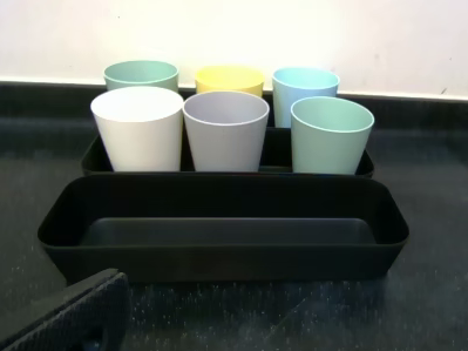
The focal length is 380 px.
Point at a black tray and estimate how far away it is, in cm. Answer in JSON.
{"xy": [187, 225], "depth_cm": 32.7}
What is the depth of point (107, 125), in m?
0.30
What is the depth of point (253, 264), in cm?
27.1
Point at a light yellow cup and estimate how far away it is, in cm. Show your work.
Pixel: (234, 73)
Opposite edges: (195, 78), (263, 81)
Size in pixels = √((263 − 195)² + (81 − 78)²) = 68 px
Real size ≈ 7.3 cm
Depth = focal length × real size / size in pixels = 380 × 7.3 / 68 = 40.8 cm
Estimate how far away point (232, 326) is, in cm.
25.1
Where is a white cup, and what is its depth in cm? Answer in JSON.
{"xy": [135, 110], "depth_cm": 35.1}
